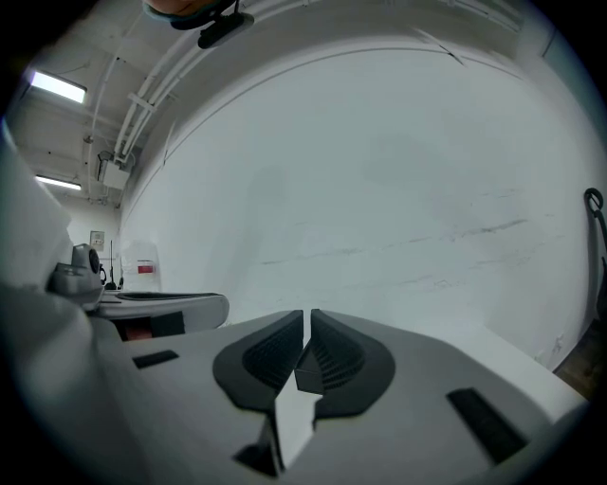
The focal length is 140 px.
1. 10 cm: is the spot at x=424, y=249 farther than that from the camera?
Yes
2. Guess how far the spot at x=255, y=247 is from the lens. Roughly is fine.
~49 cm
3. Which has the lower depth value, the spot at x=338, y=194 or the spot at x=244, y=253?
The spot at x=338, y=194
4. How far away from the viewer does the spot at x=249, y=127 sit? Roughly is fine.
~55 cm
